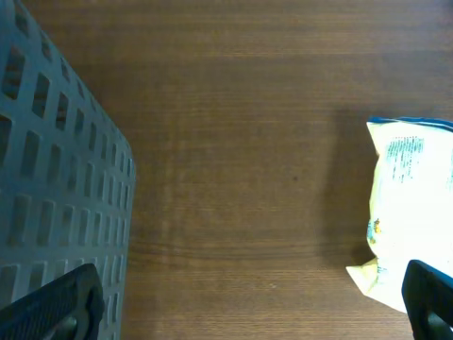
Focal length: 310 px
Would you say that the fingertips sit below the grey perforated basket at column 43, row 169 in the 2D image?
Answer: yes
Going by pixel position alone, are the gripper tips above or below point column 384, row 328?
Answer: above
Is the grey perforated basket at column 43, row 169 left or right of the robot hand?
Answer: left
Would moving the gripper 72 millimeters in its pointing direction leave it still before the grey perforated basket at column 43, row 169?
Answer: yes
